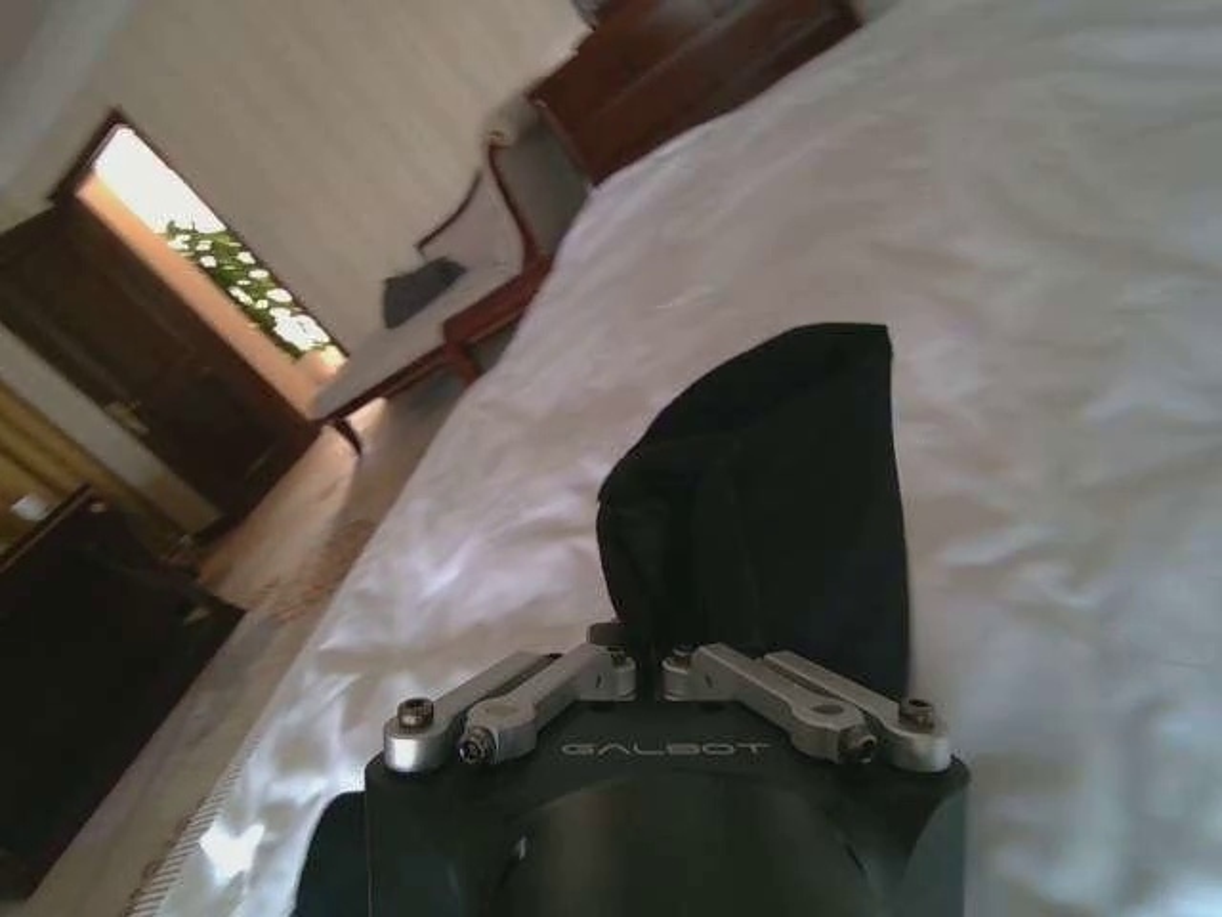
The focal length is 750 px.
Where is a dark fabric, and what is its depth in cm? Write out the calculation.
Position in the image: (409, 291)
Endpoints: (384, 308), (451, 260)
Apparent size = √((451 - 384)² + (308 - 260)²) = 82 px
Real size ≈ 42.1 cm
Distance from the camera = focal length · real size / apparent size = 750 · 42.1 / 82 = 385.1 cm
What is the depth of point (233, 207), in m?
4.071
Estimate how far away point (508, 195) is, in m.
2.913
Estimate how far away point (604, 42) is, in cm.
275.0
